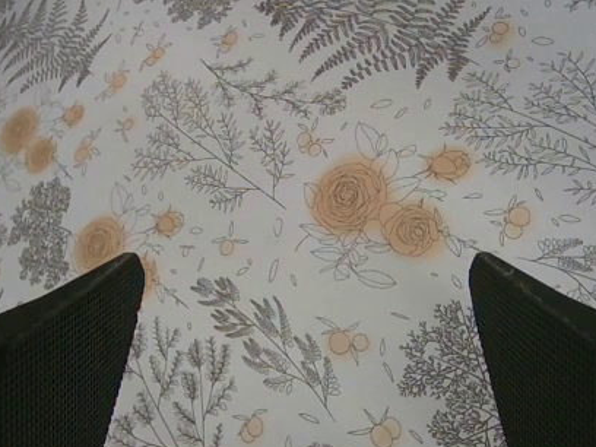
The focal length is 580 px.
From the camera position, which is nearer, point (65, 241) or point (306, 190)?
point (306, 190)

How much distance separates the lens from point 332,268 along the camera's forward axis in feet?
0.991

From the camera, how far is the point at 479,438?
248 mm

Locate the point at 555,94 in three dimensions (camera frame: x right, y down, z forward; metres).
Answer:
(0.130, -0.065, 0.281)

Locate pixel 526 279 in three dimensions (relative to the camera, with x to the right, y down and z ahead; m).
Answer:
(0.049, 0.012, 0.122)

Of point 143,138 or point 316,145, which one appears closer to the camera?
point 316,145

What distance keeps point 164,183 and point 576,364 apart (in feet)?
1.021

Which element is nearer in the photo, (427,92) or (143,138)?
(427,92)

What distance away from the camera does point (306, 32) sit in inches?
14.23

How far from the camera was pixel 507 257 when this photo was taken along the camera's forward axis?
0.875 feet

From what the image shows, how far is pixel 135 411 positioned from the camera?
0.324 meters

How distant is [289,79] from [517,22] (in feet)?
0.447

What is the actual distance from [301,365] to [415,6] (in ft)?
0.706

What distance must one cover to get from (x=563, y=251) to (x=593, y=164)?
4.5cm

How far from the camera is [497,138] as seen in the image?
287 mm

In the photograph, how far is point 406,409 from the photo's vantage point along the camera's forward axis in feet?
0.869

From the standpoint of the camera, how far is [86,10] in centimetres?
46.6

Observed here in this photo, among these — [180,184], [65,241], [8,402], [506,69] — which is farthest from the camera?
[65,241]

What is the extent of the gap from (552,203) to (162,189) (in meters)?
0.230

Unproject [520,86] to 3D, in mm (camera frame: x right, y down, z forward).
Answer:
(115, -71, 290)

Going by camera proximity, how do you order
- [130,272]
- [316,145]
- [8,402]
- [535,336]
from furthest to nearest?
[316,145], [130,272], [535,336], [8,402]

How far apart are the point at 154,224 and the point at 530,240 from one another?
221mm

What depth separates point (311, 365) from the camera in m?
0.290
